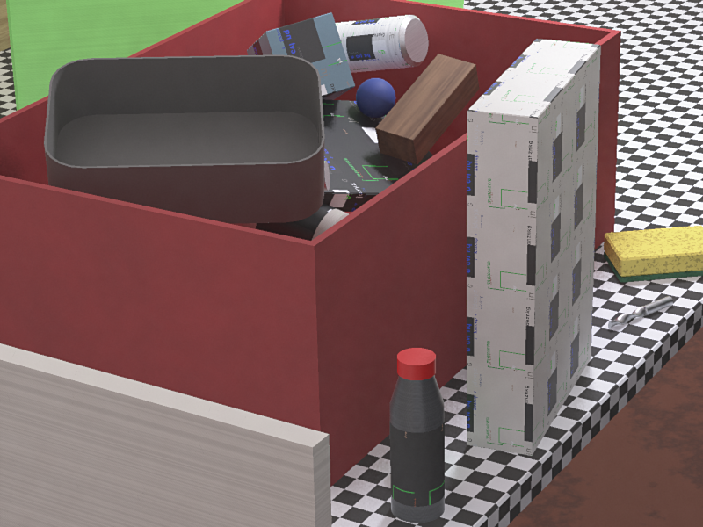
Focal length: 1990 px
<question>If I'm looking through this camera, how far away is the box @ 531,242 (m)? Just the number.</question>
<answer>1.58</answer>
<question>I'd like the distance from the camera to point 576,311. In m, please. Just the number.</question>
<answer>1.75</answer>
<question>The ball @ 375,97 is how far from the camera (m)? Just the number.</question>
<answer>1.97</answer>
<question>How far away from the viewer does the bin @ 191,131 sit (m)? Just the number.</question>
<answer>1.83</answer>
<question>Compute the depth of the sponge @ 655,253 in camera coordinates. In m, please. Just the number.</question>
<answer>1.97</answer>
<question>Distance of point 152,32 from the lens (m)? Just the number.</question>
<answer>2.28</answer>
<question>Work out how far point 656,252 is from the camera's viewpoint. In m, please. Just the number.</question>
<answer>1.97</answer>
